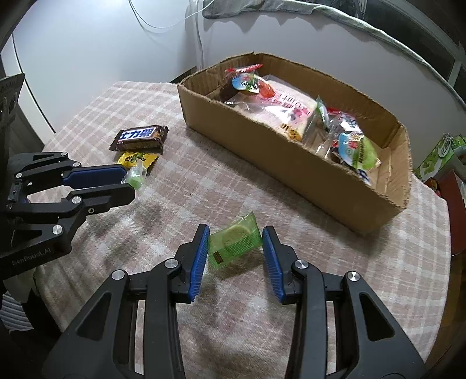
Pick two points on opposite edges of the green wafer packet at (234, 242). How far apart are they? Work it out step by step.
True size ≈ 2.2 cm
Endpoints: (226, 227), (241, 255)
Apparent size = √((241 - 226)² + (255 - 227)²) = 32 px
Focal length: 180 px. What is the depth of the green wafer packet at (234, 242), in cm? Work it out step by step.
Distance = focal length · true size / apparent size = 180 · 2.2 / 32 = 12.4 cm
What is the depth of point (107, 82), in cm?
35.1
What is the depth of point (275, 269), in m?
0.081
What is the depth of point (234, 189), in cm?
17.4
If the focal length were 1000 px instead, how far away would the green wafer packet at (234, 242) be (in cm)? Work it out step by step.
Distance = focal length · true size / apparent size = 1000 · 2.2 / 32 = 68.8 cm
